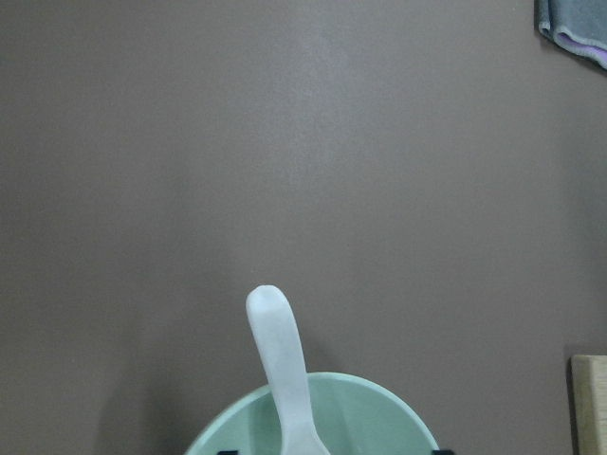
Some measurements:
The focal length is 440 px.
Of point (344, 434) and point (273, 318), point (344, 434) is lower.
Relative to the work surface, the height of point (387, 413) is 3.1 cm.
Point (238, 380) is 0.0 cm above the work surface.
